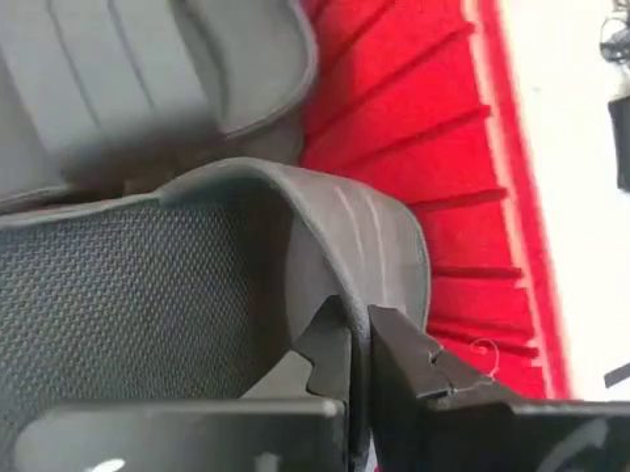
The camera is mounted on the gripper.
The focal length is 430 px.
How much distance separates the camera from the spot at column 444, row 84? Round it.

18 centimeters.

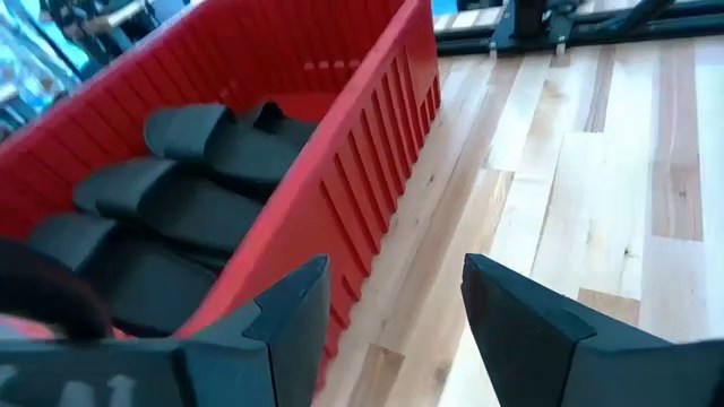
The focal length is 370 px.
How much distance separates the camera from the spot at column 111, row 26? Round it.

277 centimeters.

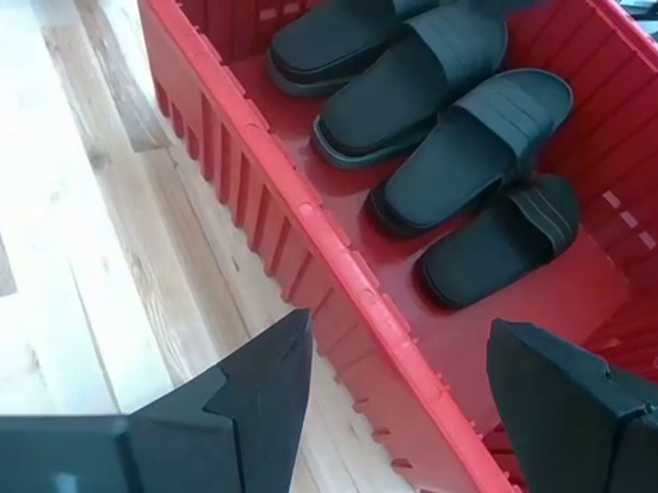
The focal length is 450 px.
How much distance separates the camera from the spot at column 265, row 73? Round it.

57 centimeters.

